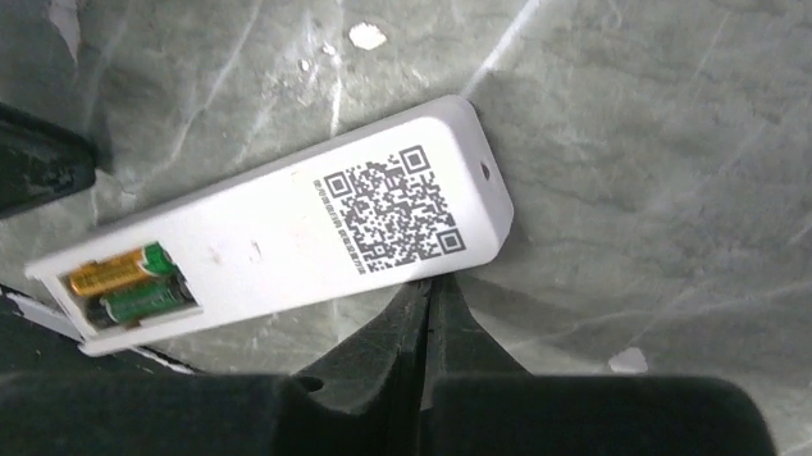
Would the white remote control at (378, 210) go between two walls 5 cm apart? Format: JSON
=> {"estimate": true}
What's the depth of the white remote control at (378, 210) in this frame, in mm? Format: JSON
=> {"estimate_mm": 123}
